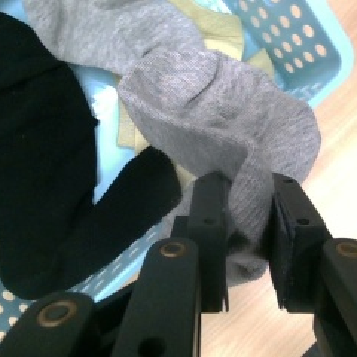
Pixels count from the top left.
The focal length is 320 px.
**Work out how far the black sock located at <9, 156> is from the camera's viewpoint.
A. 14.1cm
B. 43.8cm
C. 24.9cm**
C

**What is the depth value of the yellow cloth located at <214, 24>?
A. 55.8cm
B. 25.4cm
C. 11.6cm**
B

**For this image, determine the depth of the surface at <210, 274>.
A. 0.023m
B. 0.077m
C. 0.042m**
B

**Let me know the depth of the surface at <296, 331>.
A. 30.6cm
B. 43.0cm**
A

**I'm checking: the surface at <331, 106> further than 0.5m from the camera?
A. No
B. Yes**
A

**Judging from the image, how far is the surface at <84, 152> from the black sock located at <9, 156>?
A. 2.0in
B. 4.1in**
A

